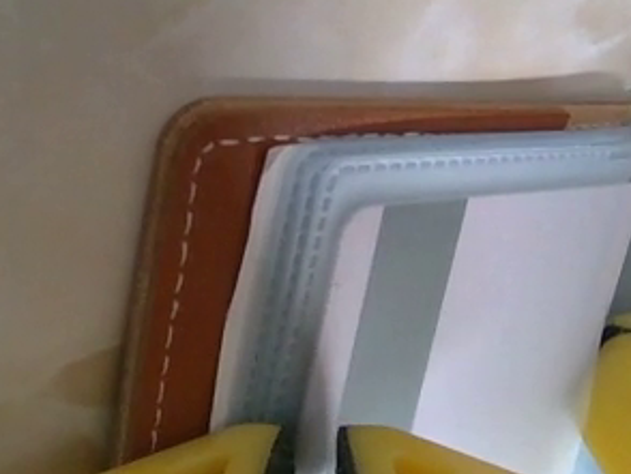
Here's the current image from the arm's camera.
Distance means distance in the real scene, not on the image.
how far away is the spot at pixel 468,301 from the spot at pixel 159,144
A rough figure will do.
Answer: 2 inches
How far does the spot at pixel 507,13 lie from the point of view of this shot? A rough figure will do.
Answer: 4 inches
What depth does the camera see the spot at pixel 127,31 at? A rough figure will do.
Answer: 3 inches
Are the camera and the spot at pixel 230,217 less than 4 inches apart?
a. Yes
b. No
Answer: a
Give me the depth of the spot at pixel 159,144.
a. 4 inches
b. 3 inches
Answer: b
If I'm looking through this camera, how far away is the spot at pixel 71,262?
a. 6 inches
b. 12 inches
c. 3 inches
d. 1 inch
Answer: c
